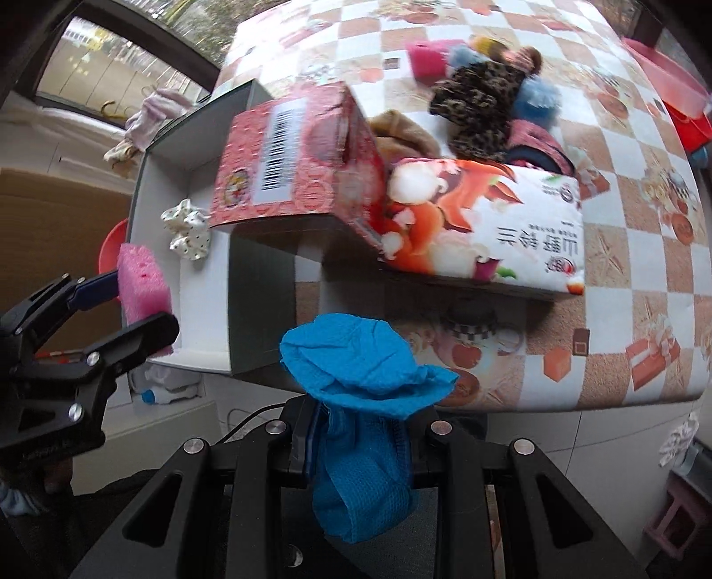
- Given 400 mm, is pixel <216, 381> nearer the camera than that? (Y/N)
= N
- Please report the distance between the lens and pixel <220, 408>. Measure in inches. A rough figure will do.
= 41
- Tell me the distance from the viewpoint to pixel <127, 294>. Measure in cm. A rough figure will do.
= 11
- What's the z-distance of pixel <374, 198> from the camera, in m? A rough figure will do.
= 0.16
